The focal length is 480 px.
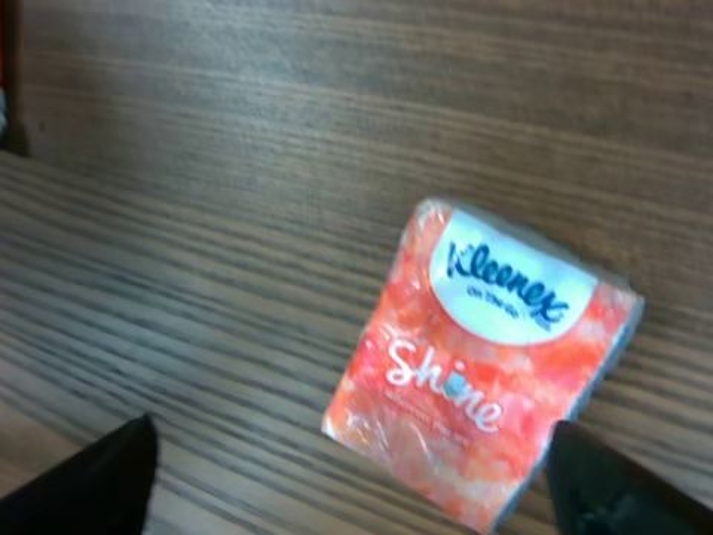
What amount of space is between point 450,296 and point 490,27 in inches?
2.85

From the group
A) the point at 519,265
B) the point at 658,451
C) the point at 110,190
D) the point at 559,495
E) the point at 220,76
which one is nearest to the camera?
the point at 559,495

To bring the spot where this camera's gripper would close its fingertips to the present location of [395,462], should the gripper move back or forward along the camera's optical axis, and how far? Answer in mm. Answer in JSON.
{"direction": "forward", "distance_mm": 33}

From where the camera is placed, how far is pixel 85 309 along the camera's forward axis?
0.634 feet

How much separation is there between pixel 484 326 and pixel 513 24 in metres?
0.08

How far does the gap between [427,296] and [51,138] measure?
160 millimetres

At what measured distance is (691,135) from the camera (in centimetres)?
11.7

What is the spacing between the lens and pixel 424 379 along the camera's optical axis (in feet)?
0.41

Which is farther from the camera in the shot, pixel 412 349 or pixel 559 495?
pixel 412 349

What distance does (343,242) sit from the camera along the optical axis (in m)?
0.15

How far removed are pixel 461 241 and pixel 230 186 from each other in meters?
0.08

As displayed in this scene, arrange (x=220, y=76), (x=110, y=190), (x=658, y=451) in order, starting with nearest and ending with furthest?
(x=658, y=451)
(x=220, y=76)
(x=110, y=190)

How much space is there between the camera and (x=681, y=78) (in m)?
0.12

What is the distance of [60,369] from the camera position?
204mm

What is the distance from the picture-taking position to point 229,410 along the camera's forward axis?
17.8 centimetres

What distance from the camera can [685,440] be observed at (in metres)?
0.13

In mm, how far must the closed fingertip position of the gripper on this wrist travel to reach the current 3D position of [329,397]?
69

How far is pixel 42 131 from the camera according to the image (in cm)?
18.4

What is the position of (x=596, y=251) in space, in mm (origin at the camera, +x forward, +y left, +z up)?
(128, -64, 4)

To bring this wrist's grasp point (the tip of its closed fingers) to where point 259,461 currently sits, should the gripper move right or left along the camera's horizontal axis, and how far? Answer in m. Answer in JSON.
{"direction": "left", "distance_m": 0.035}

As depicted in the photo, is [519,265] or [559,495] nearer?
[559,495]

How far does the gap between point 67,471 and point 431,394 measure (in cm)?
8.2

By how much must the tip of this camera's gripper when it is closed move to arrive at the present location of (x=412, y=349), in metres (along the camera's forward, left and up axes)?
(0.028, -0.015, 0.014)

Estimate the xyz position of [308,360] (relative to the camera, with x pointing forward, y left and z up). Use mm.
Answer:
(163, 16, -31)

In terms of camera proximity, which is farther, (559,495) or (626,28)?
(626,28)

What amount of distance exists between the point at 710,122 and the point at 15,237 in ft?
0.80

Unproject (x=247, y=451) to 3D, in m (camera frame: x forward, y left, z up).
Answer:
(0.178, 0.041, -0.068)
